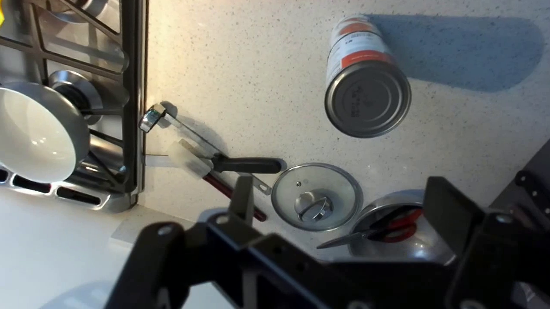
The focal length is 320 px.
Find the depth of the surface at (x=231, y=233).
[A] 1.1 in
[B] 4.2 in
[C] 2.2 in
[B]
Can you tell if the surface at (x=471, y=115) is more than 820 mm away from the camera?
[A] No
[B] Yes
[A]
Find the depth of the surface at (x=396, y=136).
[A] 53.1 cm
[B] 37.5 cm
[A]
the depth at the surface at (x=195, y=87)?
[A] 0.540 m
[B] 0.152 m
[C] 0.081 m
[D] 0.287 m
[A]
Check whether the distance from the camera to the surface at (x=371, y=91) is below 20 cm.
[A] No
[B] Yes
[A]
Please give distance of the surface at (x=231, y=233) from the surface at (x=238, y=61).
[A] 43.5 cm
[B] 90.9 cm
[A]
